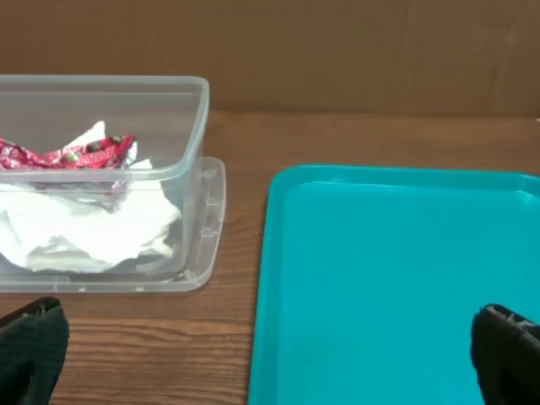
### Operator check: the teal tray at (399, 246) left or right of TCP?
right

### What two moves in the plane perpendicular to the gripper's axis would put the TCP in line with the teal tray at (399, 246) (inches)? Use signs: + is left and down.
(-4.3, 5.8)

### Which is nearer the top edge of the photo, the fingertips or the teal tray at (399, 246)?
the teal tray at (399, 246)

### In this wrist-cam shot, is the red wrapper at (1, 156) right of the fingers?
no

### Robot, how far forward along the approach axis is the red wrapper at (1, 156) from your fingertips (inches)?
9.7

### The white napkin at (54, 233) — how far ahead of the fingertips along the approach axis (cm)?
18.2

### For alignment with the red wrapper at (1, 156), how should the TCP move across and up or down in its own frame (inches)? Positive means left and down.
(8.8, 2.7)

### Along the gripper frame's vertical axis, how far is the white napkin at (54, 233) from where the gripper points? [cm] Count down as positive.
10.1

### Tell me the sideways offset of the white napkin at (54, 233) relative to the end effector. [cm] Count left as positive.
15.6

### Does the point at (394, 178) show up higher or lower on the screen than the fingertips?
higher

